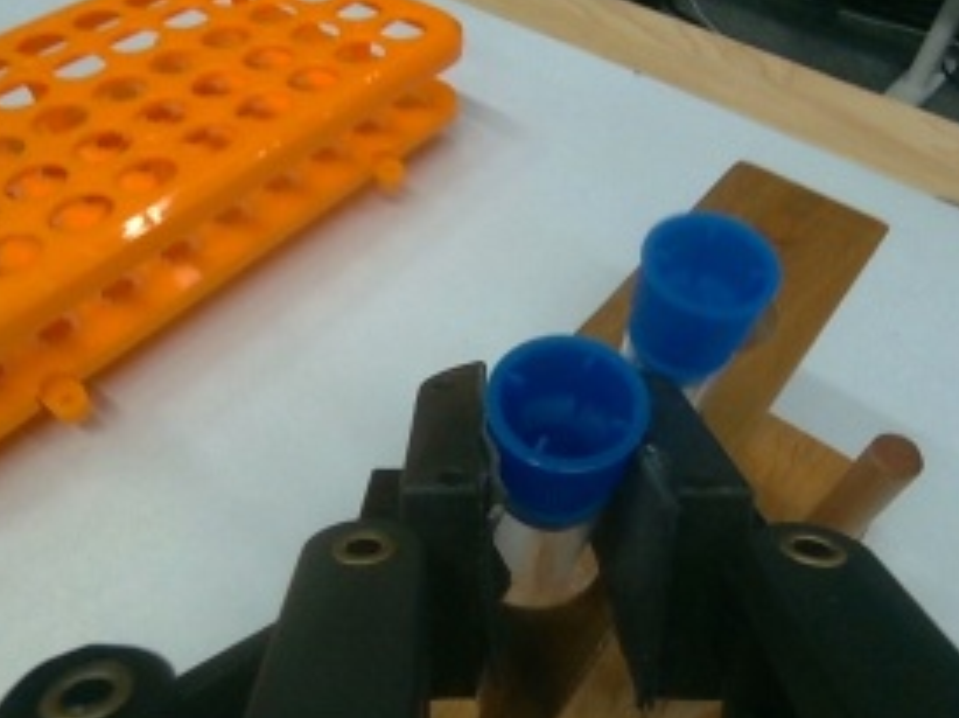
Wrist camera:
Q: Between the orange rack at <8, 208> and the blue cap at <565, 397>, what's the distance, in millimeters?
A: Roughly 194 millimeters in a straight line.
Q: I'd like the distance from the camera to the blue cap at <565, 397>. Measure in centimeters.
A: 8.6 centimeters.
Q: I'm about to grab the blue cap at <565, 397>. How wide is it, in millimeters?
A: Something like 16 millimeters.
